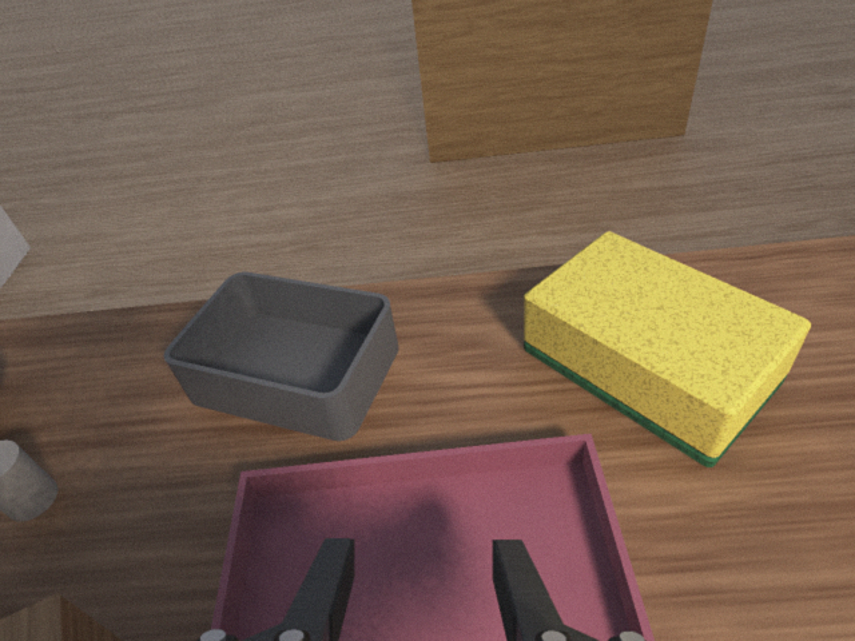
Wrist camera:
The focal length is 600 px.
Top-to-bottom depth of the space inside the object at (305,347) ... 27 mm
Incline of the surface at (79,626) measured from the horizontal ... 90 degrees
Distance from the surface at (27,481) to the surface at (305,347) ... 123 mm
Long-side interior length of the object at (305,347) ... 82 mm
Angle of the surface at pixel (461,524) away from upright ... 90 degrees
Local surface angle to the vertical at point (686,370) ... 90 degrees
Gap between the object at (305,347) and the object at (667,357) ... 59 mm
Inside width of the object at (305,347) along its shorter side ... 57 mm
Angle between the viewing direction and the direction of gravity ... 46 degrees
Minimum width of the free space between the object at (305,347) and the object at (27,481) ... 61 mm
